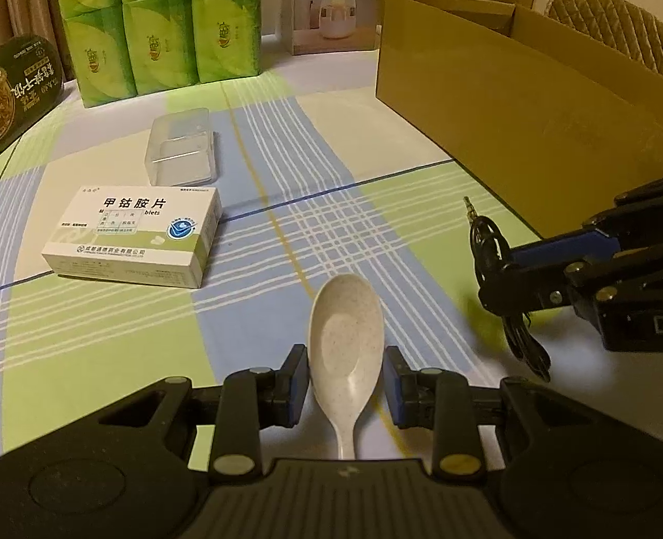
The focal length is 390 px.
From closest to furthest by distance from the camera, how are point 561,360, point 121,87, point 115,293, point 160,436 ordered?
point 160,436
point 561,360
point 115,293
point 121,87

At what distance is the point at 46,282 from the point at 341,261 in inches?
8.47

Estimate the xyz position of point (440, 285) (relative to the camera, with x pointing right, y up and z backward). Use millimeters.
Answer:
(69, -10, -238)

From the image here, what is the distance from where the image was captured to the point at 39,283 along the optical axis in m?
0.224

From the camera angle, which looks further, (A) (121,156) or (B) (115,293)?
(A) (121,156)

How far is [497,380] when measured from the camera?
0.630 ft

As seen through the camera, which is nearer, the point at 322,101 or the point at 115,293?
the point at 115,293

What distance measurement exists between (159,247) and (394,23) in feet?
1.000

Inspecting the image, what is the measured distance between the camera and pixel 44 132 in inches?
14.46

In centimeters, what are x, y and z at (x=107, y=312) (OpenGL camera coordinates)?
(-14.2, -2.7, -21.5)

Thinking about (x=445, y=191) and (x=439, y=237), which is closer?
(x=439, y=237)

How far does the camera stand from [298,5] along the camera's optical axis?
44.8 cm

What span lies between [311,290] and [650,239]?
0.614ft

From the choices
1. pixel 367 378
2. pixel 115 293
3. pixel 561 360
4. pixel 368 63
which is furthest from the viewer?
pixel 368 63

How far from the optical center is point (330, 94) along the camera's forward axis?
16.34 inches

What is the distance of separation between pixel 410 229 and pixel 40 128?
47.5 cm

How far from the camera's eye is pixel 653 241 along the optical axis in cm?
12.5

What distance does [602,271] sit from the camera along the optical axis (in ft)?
0.339

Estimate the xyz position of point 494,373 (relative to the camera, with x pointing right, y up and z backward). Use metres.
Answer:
(0.090, -0.058, -0.195)

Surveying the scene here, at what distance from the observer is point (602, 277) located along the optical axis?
10.2 cm

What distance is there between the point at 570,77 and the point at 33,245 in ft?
1.355

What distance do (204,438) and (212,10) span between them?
43.9 cm

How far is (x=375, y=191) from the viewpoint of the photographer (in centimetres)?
29.9
